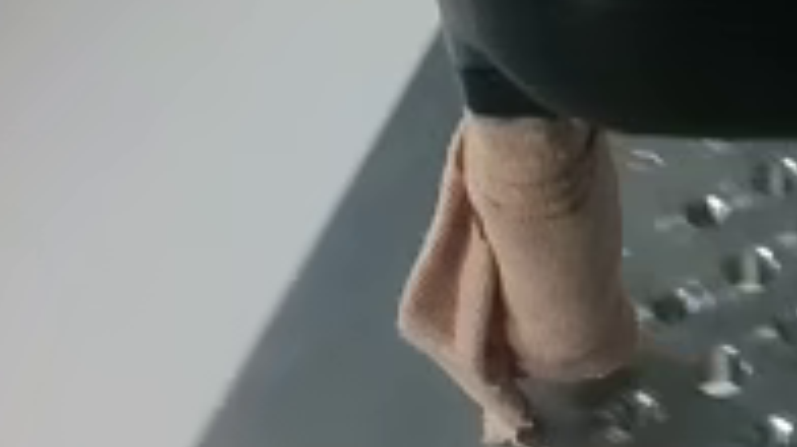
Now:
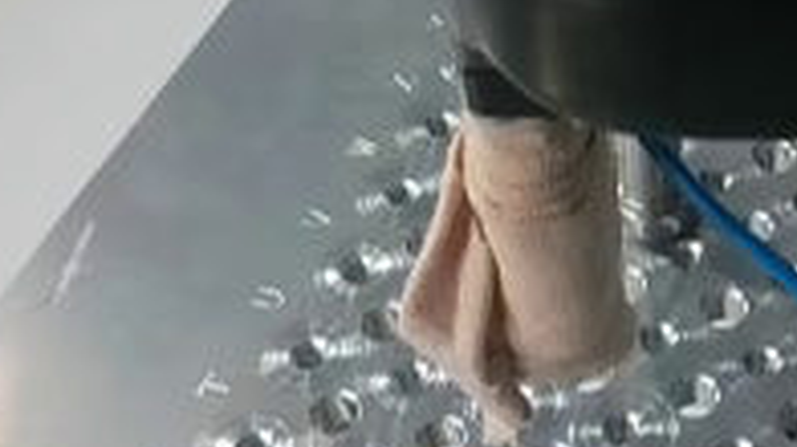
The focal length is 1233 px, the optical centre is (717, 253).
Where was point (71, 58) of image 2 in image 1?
out of view
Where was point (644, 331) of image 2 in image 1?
out of view
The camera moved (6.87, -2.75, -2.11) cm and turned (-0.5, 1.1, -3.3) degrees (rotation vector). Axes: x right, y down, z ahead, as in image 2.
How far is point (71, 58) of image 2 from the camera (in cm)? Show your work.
Match in image 1: out of view, so can't triangulate
Estimated depth ≈ 27.7 cm
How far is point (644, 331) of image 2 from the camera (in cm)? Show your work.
Match in image 1: out of view, so can't triangulate
Estimated depth ≈ 23.0 cm
